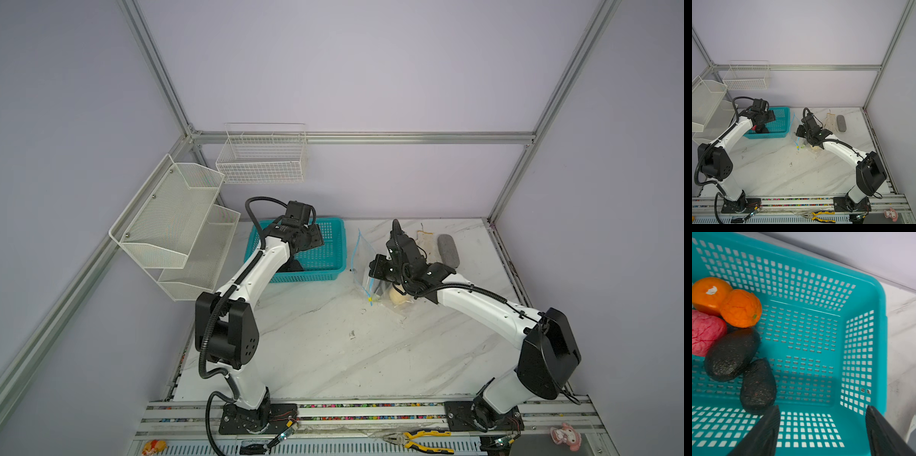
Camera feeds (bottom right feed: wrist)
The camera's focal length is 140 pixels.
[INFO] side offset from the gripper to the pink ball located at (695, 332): Left 179 millimetres.
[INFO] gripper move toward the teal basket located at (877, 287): Right 93 millimetres / up 55 millimetres / forward 180 millimetres.
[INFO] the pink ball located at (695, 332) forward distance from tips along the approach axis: 115 millimetres.
